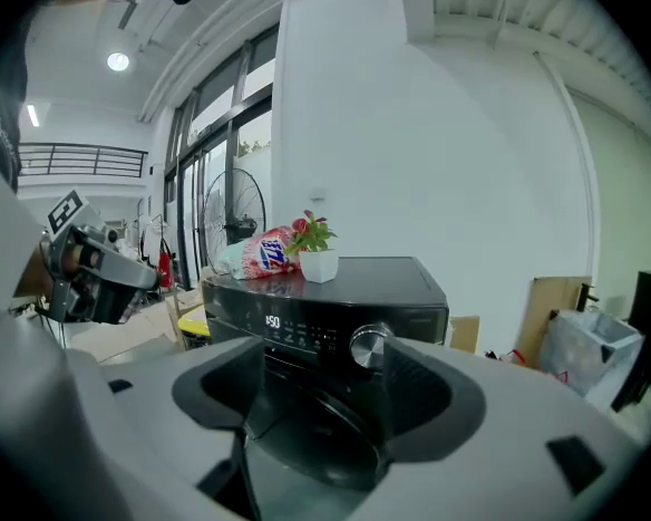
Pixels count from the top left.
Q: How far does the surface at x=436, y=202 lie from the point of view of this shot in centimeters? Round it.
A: 81 cm.
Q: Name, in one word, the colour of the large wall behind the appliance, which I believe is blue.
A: White
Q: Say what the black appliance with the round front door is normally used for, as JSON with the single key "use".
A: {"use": "washing clothes"}
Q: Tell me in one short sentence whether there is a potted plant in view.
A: Yes, there is a potted plant in view.
